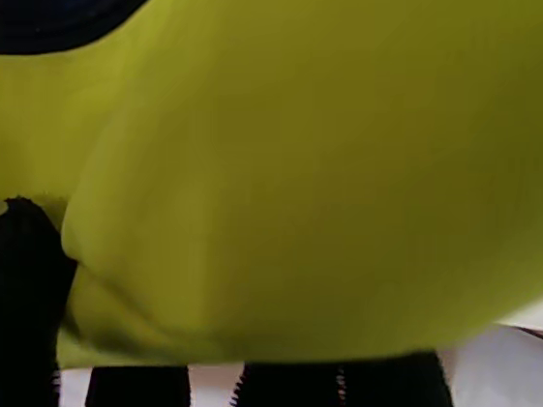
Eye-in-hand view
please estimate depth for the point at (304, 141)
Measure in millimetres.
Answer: I'd estimate 89 millimetres.
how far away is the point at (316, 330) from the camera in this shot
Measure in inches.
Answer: I'd estimate 3.6 inches.
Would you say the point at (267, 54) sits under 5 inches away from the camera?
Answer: yes
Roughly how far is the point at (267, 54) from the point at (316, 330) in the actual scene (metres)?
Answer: Around 0.046 metres, point to point.
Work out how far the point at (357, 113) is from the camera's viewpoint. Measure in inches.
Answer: 3.5 inches, roughly.
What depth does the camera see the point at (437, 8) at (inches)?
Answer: About 3.4 inches from the camera.
